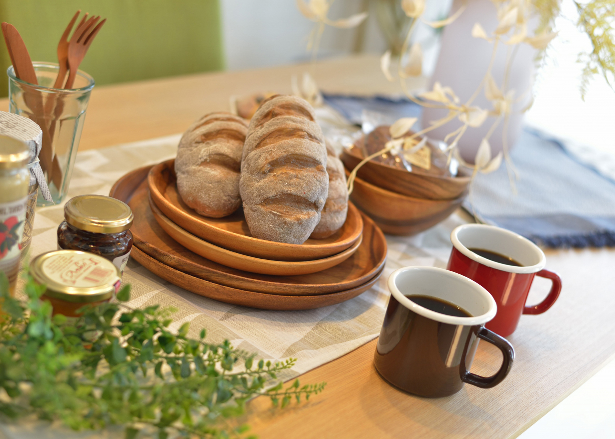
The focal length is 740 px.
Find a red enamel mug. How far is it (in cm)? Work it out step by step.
Position in the image: (502, 273)
Endpoints: (461, 226), (540, 313)
Size in pixels = √((540 − 461)² + (313 − 226)²) = 118 px
True size ≈ 10.3 cm
Depth = focal length × true size / size in pixels = 740 × 10.3 / 118 = 64.6 cm
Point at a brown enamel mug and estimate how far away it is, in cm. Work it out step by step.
Position in the image: (436, 334)
Endpoints: (418, 267), (453, 393)
Size in pixels = √((453 − 418)² + (393 − 267)²) = 131 px
True size ≈ 10.0 cm
Depth = focal length × true size / size in pixels = 740 × 10.0 / 131 = 56.5 cm
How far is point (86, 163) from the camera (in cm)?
81.3
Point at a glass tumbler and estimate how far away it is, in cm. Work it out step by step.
Position in the image: (53, 121)
Endpoints: (45, 63), (61, 201)
Size in pixels = √((61 − 45)² + (201 − 63)²) = 139 px
True size ≈ 12.8 cm
Depth = focal length × true size / size in pixels = 740 × 12.8 / 139 = 68.1 cm
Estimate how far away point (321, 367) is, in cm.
58.4
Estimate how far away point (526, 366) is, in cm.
63.4
